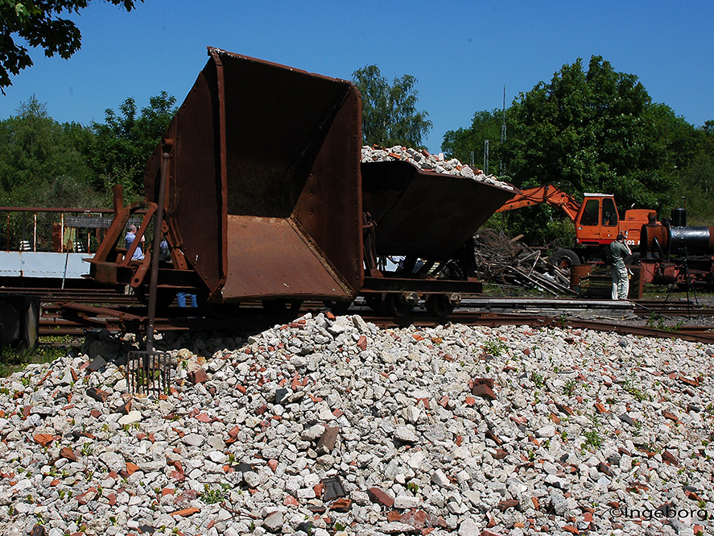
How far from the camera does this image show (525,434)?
4.93 m

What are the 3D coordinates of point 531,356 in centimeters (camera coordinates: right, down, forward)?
(181, 92, 658)

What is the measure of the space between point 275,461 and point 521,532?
1.61 metres

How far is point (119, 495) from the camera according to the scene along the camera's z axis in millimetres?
3751

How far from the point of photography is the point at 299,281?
6.37m

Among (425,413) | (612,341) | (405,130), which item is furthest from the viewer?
(405,130)

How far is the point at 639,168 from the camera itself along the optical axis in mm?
30848

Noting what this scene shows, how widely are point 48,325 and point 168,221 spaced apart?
10.5 feet

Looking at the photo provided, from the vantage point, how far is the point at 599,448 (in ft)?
16.3

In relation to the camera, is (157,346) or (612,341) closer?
(157,346)

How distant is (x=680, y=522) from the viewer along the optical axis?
166 inches

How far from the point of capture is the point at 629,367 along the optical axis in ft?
23.3

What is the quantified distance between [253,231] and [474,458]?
3.43 meters

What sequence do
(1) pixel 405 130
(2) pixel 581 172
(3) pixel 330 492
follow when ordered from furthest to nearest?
(1) pixel 405 130 → (2) pixel 581 172 → (3) pixel 330 492

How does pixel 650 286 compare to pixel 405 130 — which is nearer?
pixel 650 286

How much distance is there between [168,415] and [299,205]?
3179 millimetres

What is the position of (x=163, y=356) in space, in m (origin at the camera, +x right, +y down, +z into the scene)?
(-1.55, 0.71, 5.05)

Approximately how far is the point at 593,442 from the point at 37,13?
659cm

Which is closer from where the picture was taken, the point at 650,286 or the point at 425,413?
the point at 425,413

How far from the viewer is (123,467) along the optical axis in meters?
4.00

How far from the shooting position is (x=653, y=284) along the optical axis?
63.8 ft

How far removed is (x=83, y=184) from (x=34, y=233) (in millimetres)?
17425

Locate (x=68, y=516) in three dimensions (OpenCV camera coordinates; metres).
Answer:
(-1.63, 1.40, 3.56)
